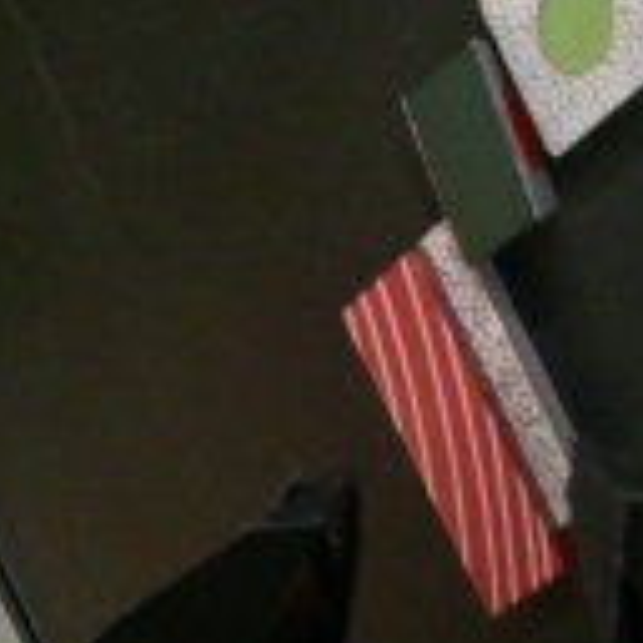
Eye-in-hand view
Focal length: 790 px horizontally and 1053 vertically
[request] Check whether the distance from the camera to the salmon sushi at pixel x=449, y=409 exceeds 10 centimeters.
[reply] yes
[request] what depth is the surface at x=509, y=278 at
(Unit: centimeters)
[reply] 23.3
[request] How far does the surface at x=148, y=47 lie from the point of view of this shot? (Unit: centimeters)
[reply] 27.6
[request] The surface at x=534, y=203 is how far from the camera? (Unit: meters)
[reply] 0.195
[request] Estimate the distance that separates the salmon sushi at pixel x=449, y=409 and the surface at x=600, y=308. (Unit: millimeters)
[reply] 51
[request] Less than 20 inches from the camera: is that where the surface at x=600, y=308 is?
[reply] yes
